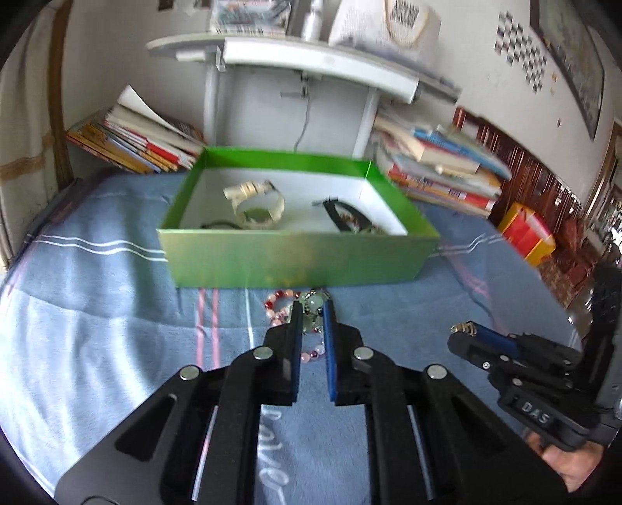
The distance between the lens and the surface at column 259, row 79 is 43 cm.
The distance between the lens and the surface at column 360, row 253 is 22 cm.
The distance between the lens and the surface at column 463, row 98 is 52 cm.
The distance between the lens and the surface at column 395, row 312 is 24 cm.
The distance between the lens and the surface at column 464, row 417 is 4 cm.
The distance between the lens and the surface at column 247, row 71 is 41 cm.
